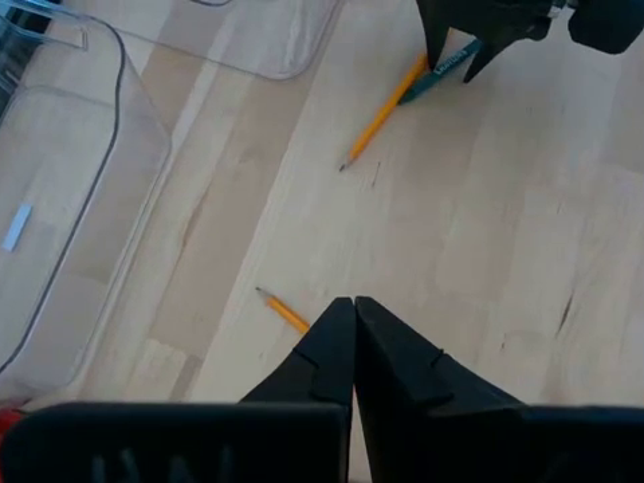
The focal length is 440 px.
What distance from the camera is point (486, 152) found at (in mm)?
345

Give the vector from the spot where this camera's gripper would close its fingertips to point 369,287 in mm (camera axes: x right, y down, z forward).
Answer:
(27, 14, 215)

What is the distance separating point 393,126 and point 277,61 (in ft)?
0.373

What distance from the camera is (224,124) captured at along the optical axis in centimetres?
35.5

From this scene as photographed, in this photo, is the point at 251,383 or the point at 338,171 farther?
the point at 338,171

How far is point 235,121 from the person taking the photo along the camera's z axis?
35.5 cm

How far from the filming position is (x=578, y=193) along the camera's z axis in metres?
0.336

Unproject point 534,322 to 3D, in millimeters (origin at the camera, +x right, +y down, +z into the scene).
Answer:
(154, 59, 316)

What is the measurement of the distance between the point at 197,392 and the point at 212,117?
216mm

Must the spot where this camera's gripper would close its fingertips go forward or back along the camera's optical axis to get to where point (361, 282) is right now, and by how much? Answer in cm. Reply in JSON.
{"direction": "forward", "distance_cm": 21.6}

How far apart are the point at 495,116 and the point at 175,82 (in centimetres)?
26.6

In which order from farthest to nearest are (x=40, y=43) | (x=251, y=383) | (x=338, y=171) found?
(x=40, y=43), (x=338, y=171), (x=251, y=383)

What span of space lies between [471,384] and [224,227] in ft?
0.956

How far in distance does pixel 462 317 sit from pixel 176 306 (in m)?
0.212

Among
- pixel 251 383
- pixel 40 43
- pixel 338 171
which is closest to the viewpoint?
pixel 251 383

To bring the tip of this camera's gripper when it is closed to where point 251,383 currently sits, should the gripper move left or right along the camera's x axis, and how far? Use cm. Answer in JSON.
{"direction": "left", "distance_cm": 5.9}

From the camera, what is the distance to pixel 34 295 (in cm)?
32.8

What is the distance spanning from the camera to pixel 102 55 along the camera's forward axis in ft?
1.213

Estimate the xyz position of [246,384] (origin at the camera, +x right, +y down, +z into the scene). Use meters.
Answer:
(-0.055, 0.103, 0.311)

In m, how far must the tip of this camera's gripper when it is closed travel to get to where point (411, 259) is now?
0.227

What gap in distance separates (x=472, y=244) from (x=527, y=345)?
8.2 centimetres

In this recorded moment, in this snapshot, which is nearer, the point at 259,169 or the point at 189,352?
the point at 189,352

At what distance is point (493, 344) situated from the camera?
314 millimetres

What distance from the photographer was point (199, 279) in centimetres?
32.8

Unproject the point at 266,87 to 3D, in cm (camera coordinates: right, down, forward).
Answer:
(-4.6, -12.7, 36.1)

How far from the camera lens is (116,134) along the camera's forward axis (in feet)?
0.834
